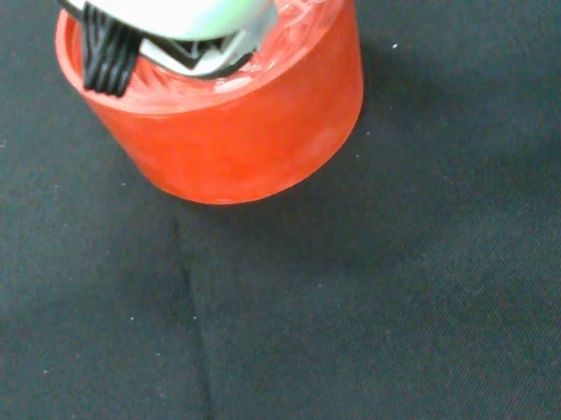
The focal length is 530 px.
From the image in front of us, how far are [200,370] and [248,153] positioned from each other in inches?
2.47

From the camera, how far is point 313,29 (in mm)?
144

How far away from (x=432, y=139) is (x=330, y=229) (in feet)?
0.145

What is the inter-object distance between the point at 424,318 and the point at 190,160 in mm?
78

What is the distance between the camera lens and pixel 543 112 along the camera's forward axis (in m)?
0.165

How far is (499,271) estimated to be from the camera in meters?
0.144

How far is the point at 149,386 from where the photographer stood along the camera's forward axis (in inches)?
5.96

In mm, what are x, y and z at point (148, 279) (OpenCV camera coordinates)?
(-42, 22, 170)

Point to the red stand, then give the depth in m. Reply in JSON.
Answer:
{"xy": [236, 131], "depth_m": 0.145}

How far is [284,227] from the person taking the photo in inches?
6.58

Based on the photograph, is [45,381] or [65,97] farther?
[65,97]

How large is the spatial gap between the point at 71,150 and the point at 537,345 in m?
0.172

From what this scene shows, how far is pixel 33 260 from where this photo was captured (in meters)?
0.185

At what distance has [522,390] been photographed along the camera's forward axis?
12.8cm

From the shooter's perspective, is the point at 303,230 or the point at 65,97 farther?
the point at 65,97

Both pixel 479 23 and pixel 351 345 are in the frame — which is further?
pixel 479 23

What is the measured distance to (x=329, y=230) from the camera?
0.163 m

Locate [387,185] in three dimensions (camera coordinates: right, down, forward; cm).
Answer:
(3.2, -0.8, 16.6)
